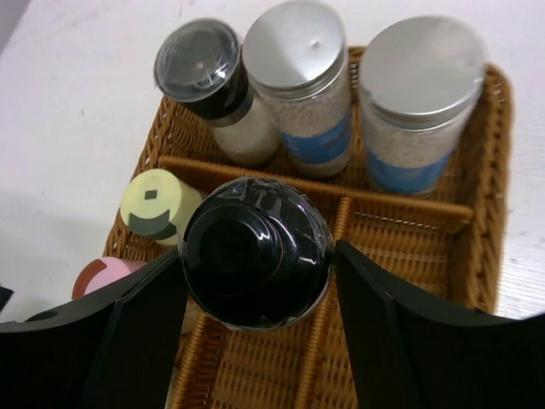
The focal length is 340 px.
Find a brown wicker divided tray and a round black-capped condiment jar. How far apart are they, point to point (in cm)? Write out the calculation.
Brown wicker divided tray: pixel (498, 195), depth: about 22.3 cm
Round black-capped condiment jar: pixel (256, 243), depth: about 10.6 cm
Offset in the image plane: about 15.8 cm
Depth offset = 22.3 - 10.6 = 11.7 cm
Distance = sqrt(offset in the image plane^2 + depth offset^2) = sqrt(15.8^2 + 11.7^2) = 19.7 cm
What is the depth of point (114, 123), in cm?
40.9
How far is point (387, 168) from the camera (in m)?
0.218
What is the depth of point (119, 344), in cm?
6.4
